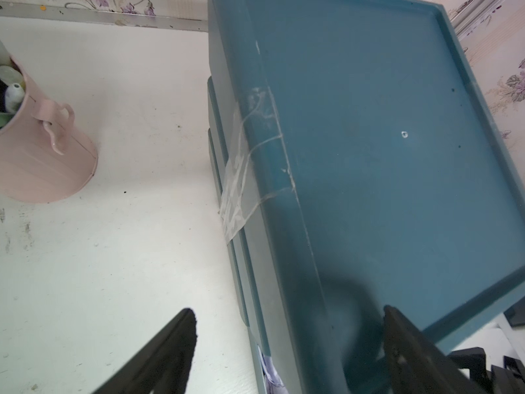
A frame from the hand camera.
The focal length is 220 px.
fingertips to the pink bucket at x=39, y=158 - 25.3 cm
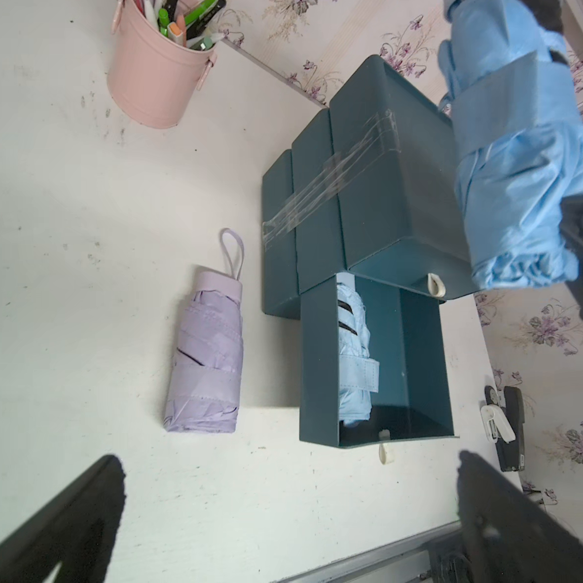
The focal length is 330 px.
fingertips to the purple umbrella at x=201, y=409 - 24.1 cm
